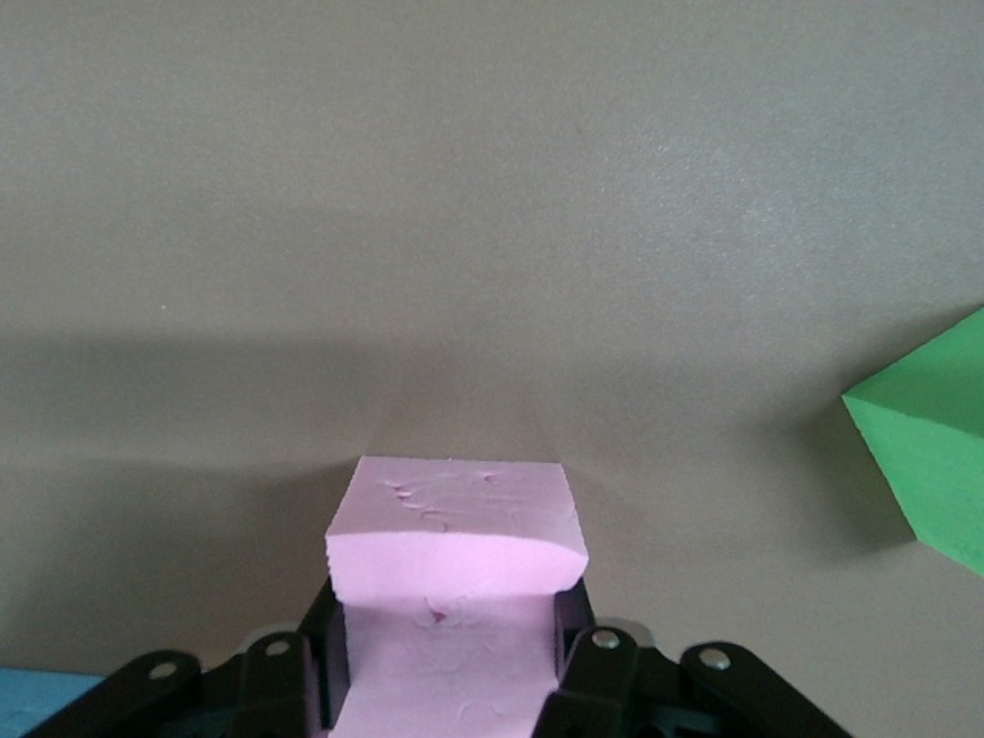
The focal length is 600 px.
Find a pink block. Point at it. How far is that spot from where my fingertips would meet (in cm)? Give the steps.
Where the fingertips would meet: at (456, 588), depth ~ 16.4 cm
Pink block: at (452, 554), depth ~ 12.9 cm
Ahead = object depth - fingertip depth = 12.9 - 16.4 = -3.5 cm
Right of the fingertips ~ 0.2 cm
Down from the fingertips ~ -2.0 cm
Straight-line distance = sqrt(ahead**2 + right**2 + down**2) = sqrt((-3.5)**2 + 0.2**2 + (-2.0)**2) = 4.0 cm
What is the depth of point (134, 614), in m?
0.194
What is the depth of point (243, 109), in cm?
17.3
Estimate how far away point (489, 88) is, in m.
0.173
